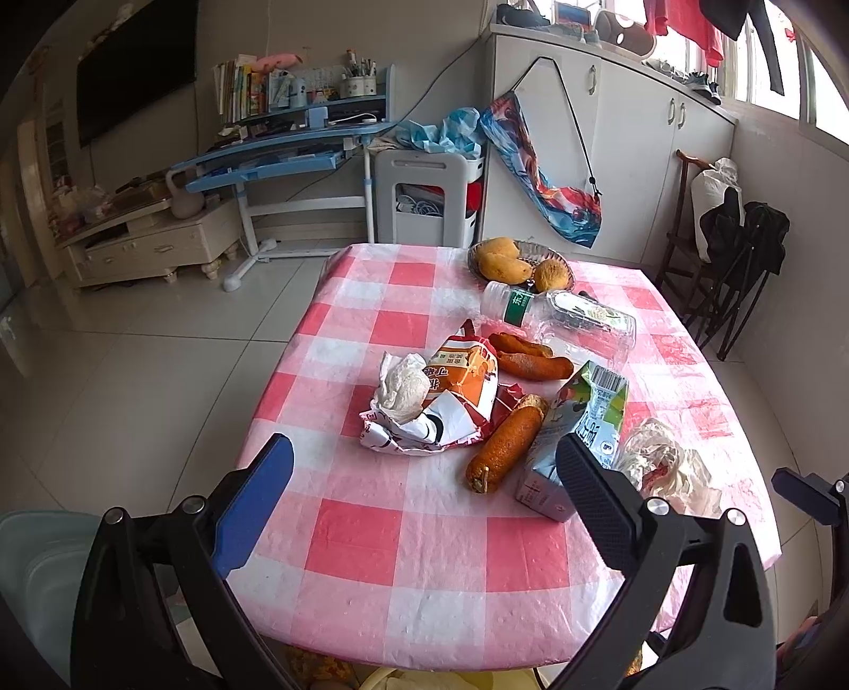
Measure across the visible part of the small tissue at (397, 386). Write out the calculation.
Physical span ≈ 3.8 cm
Opposite edges: (379, 383), (427, 392)
Span in pixels = √((427 − 379)² + (392 − 383)²) = 49 px
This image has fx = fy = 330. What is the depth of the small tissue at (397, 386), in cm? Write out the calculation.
Depth = focal length × physical span ÷ span in pixels = 330 × 3.8 ÷ 49 = 25.6 cm
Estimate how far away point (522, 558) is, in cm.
17.5
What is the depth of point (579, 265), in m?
0.47
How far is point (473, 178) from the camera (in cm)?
107.5
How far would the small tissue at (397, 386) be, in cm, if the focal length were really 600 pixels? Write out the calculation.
Depth = focal length × physical span ÷ span in pixels = 600 × 3.8 ÷ 49 = 46.5 cm
